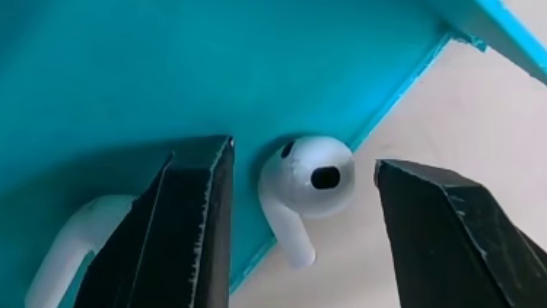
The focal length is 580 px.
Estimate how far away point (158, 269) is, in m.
0.065
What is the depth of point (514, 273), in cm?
6.7
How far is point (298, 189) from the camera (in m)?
0.103
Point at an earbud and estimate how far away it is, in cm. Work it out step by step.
Location: (307, 180)
Endpoints: (276, 234), (334, 139)
Size in pixels = sqrt((334 - 276)^2 + (234 - 139)^2) = 111 px
Physical size: about 2.1 cm
Distance = focal length * physical size / size in pixels = 580 * 2.1 / 111 = 11.0 cm
